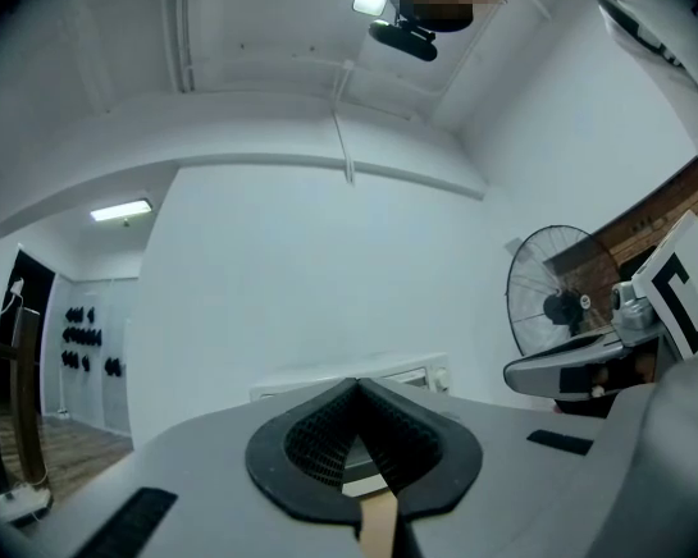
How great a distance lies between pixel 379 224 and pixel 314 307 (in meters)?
0.563

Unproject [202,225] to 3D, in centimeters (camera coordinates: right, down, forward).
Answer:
(-66.2, -24.5, 75.5)

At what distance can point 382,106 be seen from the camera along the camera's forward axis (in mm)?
1536

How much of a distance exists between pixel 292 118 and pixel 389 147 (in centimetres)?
77.4

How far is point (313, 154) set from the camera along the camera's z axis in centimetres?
105.1

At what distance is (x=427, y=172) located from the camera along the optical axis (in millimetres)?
1284

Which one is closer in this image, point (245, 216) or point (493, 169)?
point (245, 216)

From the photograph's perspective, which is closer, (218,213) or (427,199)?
(218,213)

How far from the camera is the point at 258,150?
97.0 cm

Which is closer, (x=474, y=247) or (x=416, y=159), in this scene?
(x=474, y=247)

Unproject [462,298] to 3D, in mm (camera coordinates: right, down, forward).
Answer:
(607, 104, 944)

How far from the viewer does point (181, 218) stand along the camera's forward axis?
0.742 m

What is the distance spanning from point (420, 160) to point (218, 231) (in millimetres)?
1460

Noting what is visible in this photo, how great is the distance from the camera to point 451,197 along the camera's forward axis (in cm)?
132.4

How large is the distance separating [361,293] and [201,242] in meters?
0.731

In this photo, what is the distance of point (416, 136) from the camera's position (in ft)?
5.036

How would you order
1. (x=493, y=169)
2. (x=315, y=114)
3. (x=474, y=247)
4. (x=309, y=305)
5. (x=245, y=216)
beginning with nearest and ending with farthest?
(x=309, y=305) < (x=245, y=216) < (x=474, y=247) < (x=315, y=114) < (x=493, y=169)

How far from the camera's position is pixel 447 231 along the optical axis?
1135mm

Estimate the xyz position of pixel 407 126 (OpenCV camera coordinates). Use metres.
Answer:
(0.569, -1.510, 1.590)

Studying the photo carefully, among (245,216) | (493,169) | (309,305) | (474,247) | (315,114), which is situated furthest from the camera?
(493,169)

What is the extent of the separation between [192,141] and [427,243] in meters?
1.595

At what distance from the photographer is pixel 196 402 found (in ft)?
1.612

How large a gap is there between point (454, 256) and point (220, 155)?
1.470 metres
